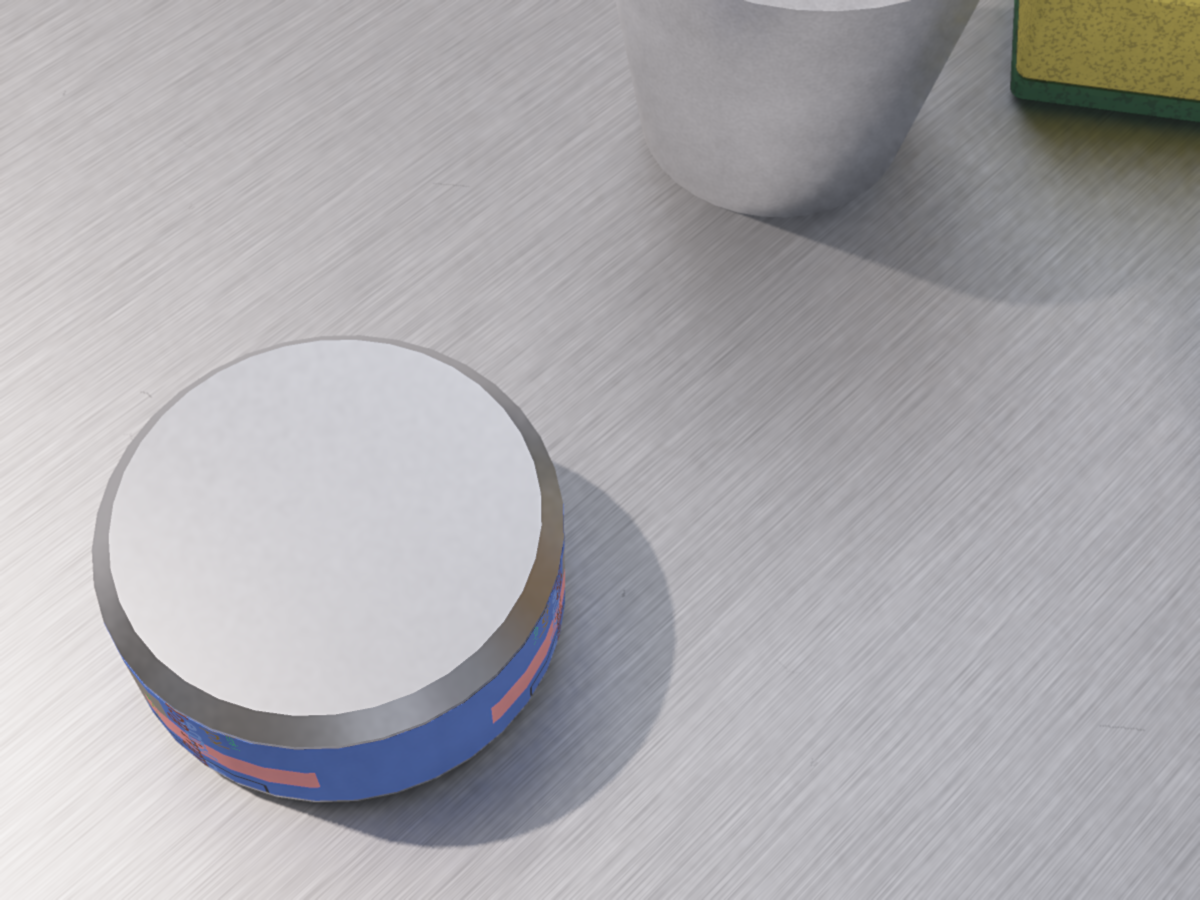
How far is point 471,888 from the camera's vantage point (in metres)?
0.290

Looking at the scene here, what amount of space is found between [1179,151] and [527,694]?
8.22 inches

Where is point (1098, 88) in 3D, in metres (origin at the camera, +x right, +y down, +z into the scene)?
(0.119, -0.086, 0.387)

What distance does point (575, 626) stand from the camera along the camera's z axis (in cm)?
31.7

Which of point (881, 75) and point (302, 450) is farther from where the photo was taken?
point (881, 75)

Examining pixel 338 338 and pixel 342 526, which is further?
pixel 338 338

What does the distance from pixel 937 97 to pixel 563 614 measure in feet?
0.543

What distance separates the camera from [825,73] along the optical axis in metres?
0.320

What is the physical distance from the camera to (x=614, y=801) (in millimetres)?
299

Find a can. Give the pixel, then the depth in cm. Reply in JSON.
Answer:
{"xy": [334, 566], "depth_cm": 28.4}

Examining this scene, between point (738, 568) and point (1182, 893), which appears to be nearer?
point (1182, 893)

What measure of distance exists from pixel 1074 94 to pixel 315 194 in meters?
0.182

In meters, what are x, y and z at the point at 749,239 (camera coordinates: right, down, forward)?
(0.034, -0.048, 0.369)

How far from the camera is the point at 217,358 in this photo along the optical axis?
35.0cm

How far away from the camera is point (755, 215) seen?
373mm

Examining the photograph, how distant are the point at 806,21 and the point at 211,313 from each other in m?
0.144

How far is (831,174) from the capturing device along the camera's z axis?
0.358 m

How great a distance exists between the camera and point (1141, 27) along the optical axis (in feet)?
1.206
